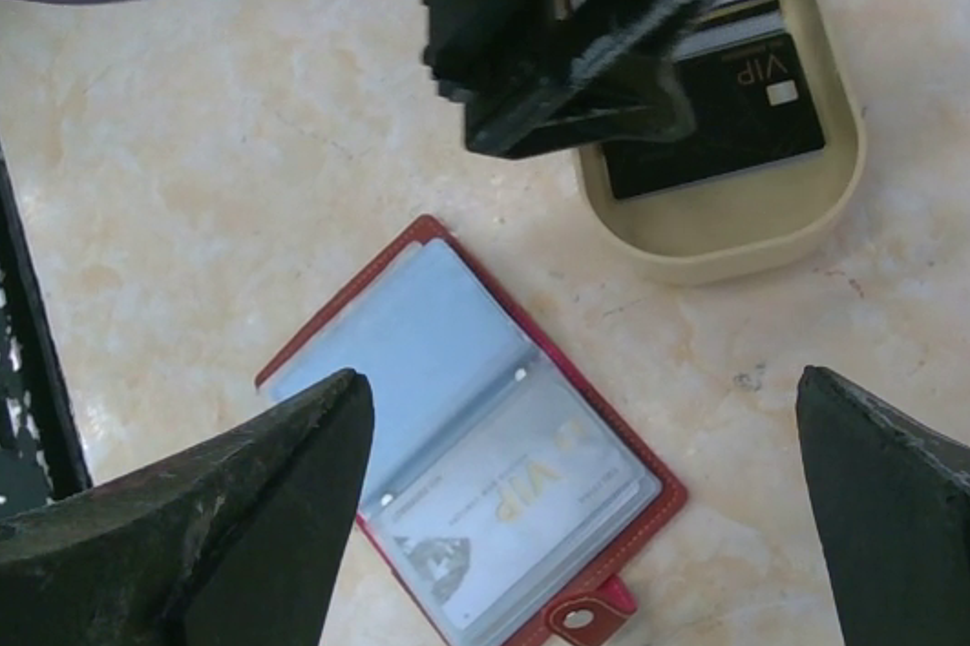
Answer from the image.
**What's the distance from the claw tips to the red card holder @ (x=590, y=608) in cm?**
about 14.3 centimeters

